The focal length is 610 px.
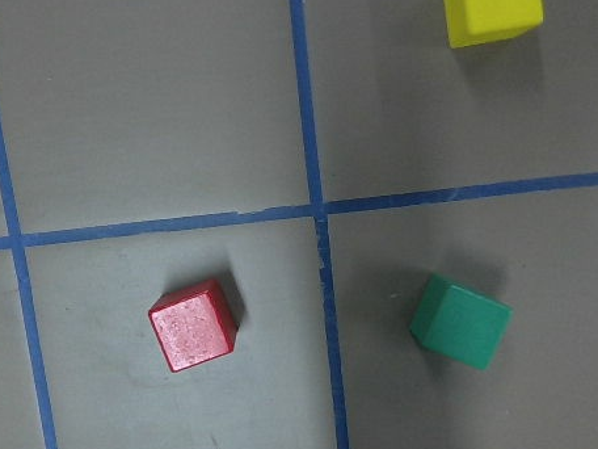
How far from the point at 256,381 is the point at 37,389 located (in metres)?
0.18

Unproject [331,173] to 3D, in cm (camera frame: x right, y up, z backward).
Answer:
(2.4, 3.8, -47.0)

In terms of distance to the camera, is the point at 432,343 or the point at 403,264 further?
the point at 403,264

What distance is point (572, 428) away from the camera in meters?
0.50

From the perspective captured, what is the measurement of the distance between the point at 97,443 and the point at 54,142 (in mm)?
245

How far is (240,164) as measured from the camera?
46.7cm

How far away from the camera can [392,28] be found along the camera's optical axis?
462 mm

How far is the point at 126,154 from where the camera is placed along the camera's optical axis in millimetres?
462

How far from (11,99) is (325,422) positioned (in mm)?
353

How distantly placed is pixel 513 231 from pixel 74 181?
34.1 cm

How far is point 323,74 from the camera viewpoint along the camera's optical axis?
1.518 feet

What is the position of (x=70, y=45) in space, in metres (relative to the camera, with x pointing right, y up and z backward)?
(-0.171, 0.134, -0.452)

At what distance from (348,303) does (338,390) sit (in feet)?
0.24

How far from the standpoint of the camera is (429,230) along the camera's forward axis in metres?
0.48

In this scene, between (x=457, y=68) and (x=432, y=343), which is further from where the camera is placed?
(x=457, y=68)

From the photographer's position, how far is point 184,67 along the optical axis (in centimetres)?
45.8

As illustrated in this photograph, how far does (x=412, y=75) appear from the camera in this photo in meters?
0.47

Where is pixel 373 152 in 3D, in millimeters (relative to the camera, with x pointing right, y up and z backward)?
(56, 54, -470)

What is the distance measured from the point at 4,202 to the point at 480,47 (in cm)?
37.9

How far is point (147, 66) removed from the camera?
0.46 m
